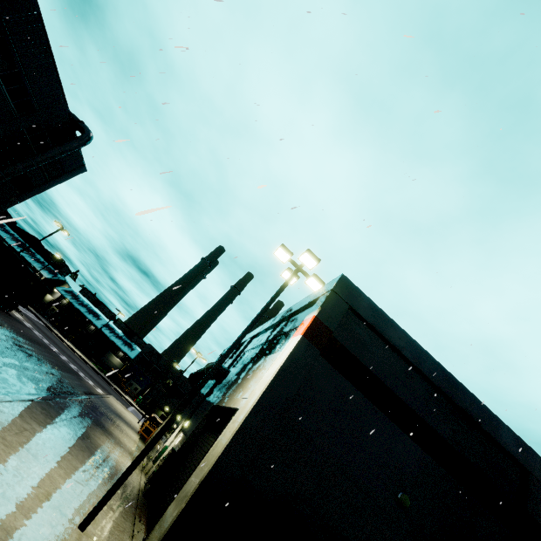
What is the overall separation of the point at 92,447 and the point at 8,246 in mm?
18510

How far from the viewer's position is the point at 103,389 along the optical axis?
118 feet

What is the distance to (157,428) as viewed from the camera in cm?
2644

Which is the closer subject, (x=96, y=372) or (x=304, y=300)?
(x=304, y=300)

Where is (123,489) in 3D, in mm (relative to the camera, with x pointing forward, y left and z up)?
(11439, 5959, -8947)

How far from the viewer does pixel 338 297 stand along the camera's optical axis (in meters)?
11.5

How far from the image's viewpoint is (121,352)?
68294mm

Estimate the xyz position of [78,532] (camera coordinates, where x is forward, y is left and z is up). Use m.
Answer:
(6.40, 4.35, -6.00)

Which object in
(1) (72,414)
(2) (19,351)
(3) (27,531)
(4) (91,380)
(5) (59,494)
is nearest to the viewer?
(3) (27,531)

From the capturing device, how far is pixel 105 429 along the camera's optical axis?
1678 cm

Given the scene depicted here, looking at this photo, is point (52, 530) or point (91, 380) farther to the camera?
point (91, 380)

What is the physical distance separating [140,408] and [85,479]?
5087 centimetres

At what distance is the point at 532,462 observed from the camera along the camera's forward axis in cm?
1171

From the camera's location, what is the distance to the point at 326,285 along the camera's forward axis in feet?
41.8

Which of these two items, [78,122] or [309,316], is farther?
[78,122]

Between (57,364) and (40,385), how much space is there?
39.0 ft

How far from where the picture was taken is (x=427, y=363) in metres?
11.7

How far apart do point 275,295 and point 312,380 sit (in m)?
3.31

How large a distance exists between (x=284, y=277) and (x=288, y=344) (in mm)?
3142

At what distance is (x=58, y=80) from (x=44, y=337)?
93.6 ft

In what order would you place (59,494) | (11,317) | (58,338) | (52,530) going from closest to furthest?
(52,530) → (59,494) → (11,317) → (58,338)

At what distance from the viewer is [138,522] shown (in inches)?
380

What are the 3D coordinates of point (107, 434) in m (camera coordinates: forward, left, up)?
(16.37, 9.45, -9.60)
